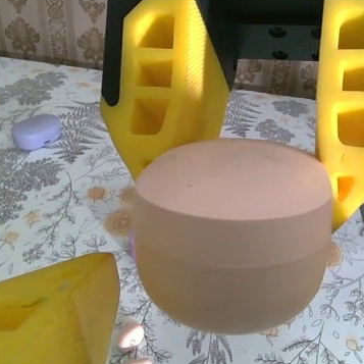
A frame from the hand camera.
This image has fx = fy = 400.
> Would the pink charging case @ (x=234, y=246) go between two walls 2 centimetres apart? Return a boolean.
false
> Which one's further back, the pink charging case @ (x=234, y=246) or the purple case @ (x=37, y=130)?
the purple case
